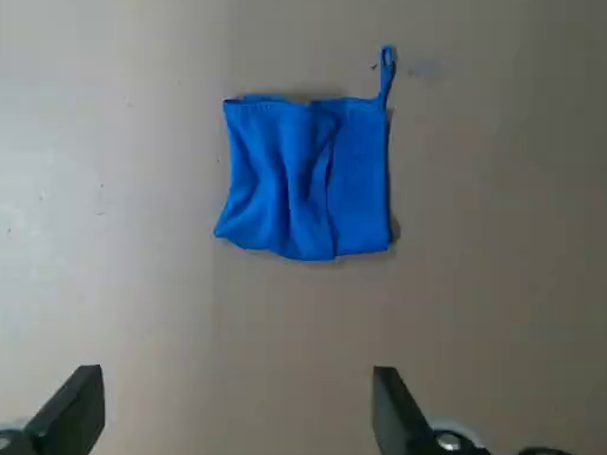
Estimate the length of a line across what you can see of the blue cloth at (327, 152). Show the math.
Physical size ≈ 14.2 cm
Opposite edges: (230, 150), (387, 154)
Size in pixels = √((387 − 230)² + (154 − 150)²) = 157 px
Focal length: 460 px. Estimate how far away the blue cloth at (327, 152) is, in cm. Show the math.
Depth = focal length × physical size ÷ size in pixels = 460 × 14.2 ÷ 157 = 41.6 cm
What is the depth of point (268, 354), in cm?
47.1
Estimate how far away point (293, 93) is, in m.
0.41
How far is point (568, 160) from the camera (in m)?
0.41
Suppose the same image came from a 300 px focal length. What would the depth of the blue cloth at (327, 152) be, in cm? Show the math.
Depth = focal length × physical size ÷ size in pixels = 300 × 14.2 ÷ 157 = 27.1 cm
